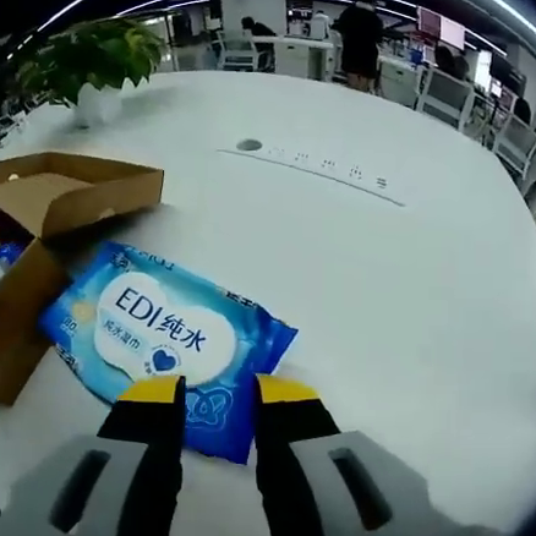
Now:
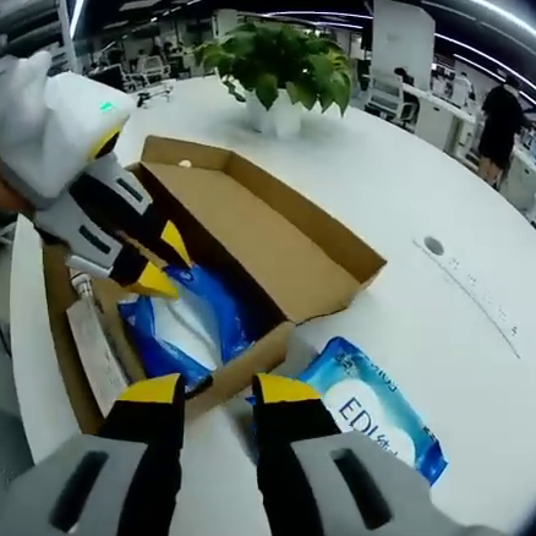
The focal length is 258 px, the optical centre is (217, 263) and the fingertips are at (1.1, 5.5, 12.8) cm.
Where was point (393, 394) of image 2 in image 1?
[173, 272]
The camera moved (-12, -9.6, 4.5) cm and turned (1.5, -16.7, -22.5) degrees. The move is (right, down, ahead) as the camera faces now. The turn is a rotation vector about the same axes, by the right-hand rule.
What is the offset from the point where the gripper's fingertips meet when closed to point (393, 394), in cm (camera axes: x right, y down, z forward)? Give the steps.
Match in image 1: (173, 272)
Lens distortion: too large to triangulate
Depth by eye: about 15.2 cm
Right of the camera: about 14.2 cm
Down from the camera: about 10.6 cm
Offset = (right, down, depth) - fingertips = (14.2, 10.6, 15.2) - (1.1, 5.5, 12.8) = (13.1, 5.1, 2.4) cm
Between the fingers? no
